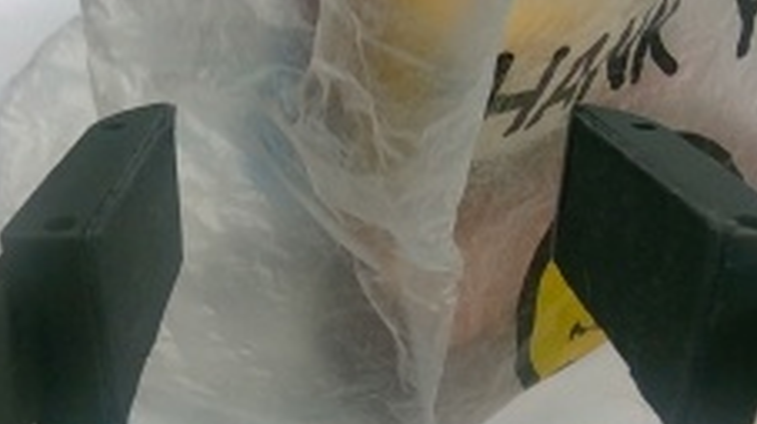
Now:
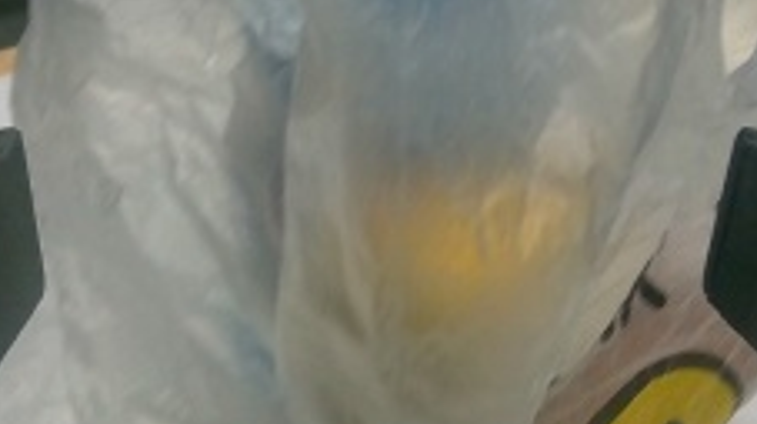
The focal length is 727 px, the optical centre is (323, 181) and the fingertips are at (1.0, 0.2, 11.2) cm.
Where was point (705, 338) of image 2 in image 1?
[711, 127]
